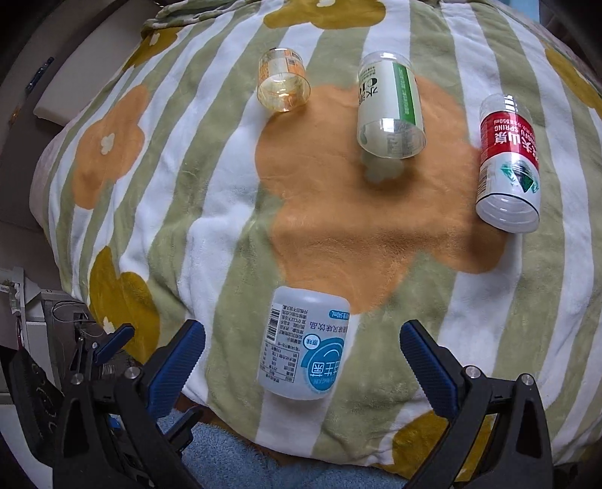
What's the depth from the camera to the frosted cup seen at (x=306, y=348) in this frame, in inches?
4.9 in
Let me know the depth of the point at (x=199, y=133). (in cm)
26.2 cm
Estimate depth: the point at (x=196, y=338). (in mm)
100 mm
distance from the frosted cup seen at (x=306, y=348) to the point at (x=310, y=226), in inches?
4.4 in
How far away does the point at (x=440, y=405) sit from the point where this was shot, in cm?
6.2 cm
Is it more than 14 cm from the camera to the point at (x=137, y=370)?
no
